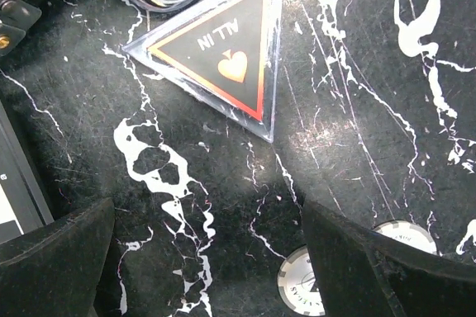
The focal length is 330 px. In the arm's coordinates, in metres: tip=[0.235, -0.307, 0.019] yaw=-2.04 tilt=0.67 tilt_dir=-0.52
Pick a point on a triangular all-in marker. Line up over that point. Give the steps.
Triangular all-in marker: at (216, 49)
Spot straight below the gripper: (206, 206)
Offset right in the image ≈ 0.002 m
Offset up in the image ≈ 0.068 m
Image right, in the arm's axes = (cos(yaw), sin(yaw)) = (cos(-2.04), sin(-2.04)) = (-0.452, -0.892)
Image up, in the arm's axes = (-sin(yaw), cos(yaw)) = (0.892, -0.452)
Move = offset right × image right + offset up × image up = 0.002 × (-0.452, -0.892) + 0.068 × (0.892, -0.452) = (0.060, -0.033) m
Goal = tip + move = (0.235, -0.307) + (0.060, -0.033) = (0.295, -0.340) m
Distance to move = √(0.060² + (-0.033)²) = 0.068 m
Lined up to begin with (within 0.02 m)? 0.068 ≥ 0.02, so no
